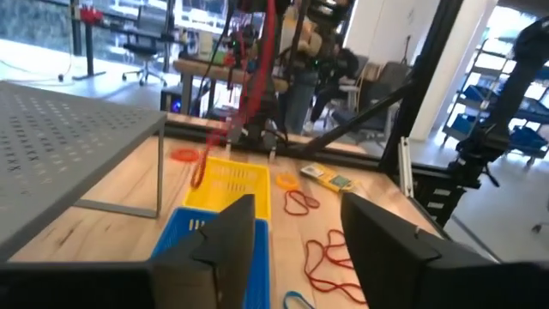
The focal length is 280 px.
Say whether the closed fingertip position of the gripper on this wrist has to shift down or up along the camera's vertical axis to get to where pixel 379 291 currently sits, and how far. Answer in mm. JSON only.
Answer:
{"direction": "down", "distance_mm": 18}

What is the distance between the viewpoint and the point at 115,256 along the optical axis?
320 millimetres

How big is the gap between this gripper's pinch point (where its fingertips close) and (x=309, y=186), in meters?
0.476

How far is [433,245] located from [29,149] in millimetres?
263

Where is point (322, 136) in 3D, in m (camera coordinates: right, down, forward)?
(0.116, -0.053, 0.692)

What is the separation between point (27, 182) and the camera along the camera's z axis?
0.170 m

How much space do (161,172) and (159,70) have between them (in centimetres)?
431.3

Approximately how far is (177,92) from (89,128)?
2.435 meters

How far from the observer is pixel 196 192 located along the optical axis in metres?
0.406

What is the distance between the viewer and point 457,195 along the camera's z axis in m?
0.756

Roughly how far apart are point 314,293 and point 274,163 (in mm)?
356

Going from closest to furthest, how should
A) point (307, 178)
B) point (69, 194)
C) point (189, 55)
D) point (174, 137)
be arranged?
point (69, 194) < point (307, 178) < point (174, 137) < point (189, 55)

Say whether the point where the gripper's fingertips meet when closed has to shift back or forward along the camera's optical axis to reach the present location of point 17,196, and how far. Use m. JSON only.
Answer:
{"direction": "forward", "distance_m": 0.048}

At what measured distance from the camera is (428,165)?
0.797 meters

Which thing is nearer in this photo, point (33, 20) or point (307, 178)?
point (307, 178)

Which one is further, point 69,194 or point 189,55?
point 189,55

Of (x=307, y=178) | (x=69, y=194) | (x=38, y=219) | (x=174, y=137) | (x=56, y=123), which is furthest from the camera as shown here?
(x=174, y=137)

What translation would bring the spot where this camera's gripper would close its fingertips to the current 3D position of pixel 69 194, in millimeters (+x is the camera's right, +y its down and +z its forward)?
(-140, 4, 62)

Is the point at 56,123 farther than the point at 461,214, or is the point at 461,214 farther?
the point at 461,214

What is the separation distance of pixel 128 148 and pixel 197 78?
6.138 feet

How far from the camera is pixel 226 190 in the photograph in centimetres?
48.8

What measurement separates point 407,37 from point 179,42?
3146 millimetres

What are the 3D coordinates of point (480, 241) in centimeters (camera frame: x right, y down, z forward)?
(155.9, 64.3, 209.5)

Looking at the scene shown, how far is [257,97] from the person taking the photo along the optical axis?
62.5 centimetres

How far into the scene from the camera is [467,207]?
261.3 centimetres

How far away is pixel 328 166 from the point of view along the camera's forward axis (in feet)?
2.292

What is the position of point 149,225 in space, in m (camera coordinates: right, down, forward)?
(-0.174, 0.093, 0.379)
